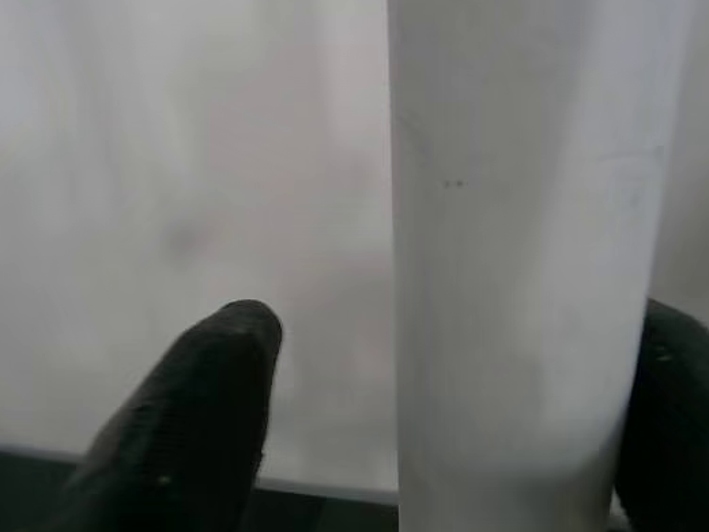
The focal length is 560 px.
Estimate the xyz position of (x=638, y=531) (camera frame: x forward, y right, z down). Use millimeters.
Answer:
(68, 36, 33)

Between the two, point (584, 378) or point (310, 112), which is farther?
point (310, 112)

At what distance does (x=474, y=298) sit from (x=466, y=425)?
0.66 inches

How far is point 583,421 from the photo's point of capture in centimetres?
6.7

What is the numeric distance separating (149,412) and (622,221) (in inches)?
2.31

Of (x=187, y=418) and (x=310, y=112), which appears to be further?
(x=310, y=112)

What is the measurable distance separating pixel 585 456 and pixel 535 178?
0.036m

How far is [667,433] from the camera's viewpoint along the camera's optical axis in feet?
0.213

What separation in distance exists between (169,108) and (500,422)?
1.017ft

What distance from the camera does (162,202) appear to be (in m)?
0.359

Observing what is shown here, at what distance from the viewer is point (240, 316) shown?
90 mm

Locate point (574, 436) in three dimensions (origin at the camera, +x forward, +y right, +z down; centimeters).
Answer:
(6.7, 2.7, 2.1)

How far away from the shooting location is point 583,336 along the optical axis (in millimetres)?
63

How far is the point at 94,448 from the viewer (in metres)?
0.064

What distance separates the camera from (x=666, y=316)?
74 mm

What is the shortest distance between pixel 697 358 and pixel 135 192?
35.1 cm

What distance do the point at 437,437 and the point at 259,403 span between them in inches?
1.09

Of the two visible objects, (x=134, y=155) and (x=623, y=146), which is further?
(x=134, y=155)

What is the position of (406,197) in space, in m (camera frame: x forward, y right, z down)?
(0.069, 0.006, -0.009)

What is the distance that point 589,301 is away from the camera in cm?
6.2

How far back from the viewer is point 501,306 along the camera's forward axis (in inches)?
2.52
